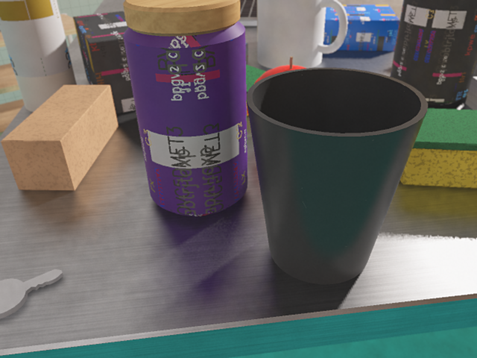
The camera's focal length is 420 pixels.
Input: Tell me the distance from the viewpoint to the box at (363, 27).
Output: 0.608m
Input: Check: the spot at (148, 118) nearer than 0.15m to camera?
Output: no
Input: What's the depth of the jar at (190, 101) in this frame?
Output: 0.251m
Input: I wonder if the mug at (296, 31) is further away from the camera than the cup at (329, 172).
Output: yes
